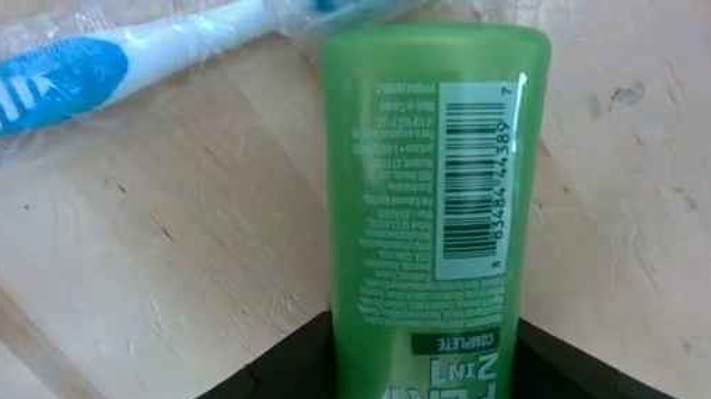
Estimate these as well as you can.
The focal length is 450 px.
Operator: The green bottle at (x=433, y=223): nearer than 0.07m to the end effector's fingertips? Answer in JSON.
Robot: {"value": true}
